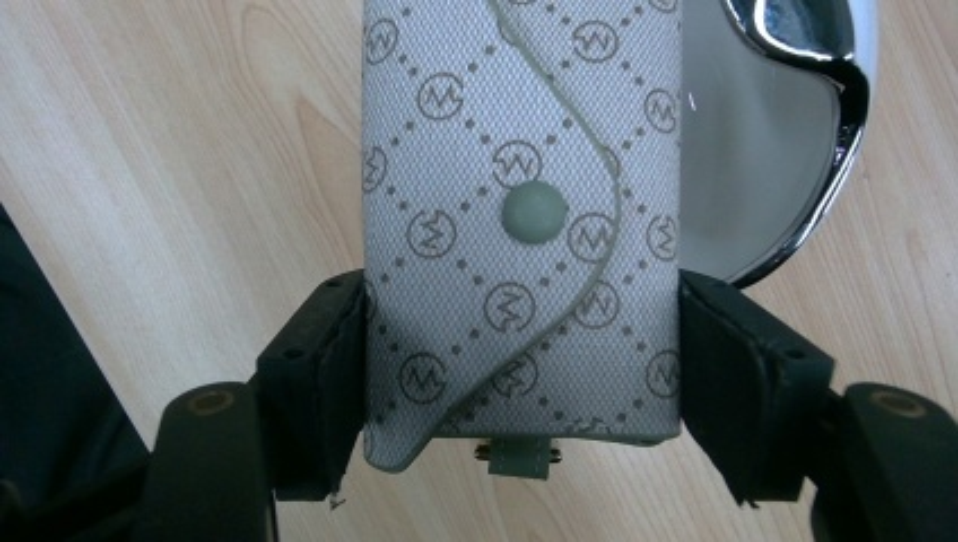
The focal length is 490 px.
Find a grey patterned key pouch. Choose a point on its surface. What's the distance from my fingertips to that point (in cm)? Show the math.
Where the fingertips would meet: at (517, 299), depth ≈ 11.2 cm
Grey patterned key pouch: at (520, 89), depth ≈ 7.9 cm
Forward = object depth - fingertip depth = 7.9 - 11.2 = -3.3 cm
Right of the fingertips ≈ -0.2 cm
Down from the fingertips ≈ -3.6 cm
Straight-line distance = sqrt(forward^2 + right^2 + down^2) = sqrt((-3.3)^2 + (-0.2)^2 + (-3.6)^2) = 4.9 cm
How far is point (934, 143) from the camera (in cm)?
22.8
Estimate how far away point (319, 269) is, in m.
0.214
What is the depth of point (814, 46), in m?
0.099
